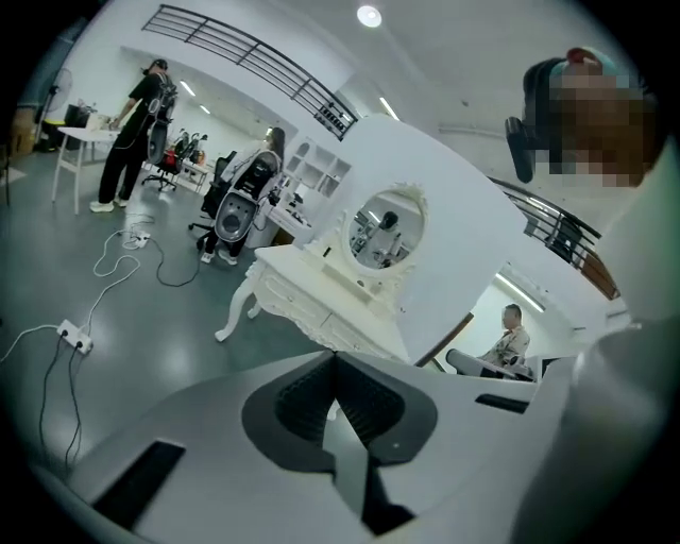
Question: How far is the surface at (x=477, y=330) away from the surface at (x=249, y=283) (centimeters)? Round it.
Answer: I'd say 384 cm.

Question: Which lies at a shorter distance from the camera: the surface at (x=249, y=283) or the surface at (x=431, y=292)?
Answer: The surface at (x=249, y=283), I think.

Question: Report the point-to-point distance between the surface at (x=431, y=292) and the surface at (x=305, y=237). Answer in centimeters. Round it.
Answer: Roughly 177 cm.

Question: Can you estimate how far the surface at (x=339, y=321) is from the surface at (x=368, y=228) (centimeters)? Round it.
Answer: Looks like 64 cm.

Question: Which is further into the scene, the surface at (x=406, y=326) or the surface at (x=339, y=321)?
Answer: The surface at (x=406, y=326).

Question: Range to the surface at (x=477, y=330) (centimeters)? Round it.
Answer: Around 250 cm.

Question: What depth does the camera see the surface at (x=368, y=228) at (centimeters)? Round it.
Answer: I'd say 106 cm.

